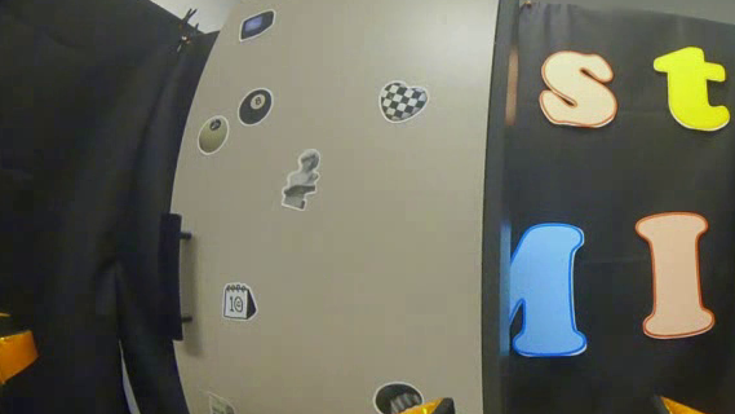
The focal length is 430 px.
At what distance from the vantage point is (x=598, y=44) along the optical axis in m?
0.894

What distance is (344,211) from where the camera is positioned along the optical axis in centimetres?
40.5

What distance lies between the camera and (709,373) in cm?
58.7

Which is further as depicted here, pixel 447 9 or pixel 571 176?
pixel 571 176

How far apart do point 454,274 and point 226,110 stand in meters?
0.341

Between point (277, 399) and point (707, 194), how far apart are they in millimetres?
938

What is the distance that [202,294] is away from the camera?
44.2 centimetres

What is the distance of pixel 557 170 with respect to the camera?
2.841ft

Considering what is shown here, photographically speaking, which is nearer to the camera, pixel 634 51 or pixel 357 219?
pixel 357 219

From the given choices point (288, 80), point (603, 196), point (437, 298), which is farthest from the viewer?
point (603, 196)

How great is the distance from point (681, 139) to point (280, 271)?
907mm

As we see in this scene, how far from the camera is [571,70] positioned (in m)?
0.898

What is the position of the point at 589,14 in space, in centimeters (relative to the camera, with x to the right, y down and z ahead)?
(55.5, -63.7, 92.7)

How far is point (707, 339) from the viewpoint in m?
0.611

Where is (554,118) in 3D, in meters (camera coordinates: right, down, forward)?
(0.430, -0.248, 0.887)

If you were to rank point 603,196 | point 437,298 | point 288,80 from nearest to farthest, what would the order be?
point 437,298 < point 288,80 < point 603,196

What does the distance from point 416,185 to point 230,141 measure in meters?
0.232

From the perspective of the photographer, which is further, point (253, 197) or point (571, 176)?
point (571, 176)

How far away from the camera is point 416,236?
1.240ft

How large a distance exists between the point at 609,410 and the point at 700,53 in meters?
1.079

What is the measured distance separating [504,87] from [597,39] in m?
0.783

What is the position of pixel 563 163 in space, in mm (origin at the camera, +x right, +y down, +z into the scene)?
(444, -119, 863)

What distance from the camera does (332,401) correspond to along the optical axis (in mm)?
372
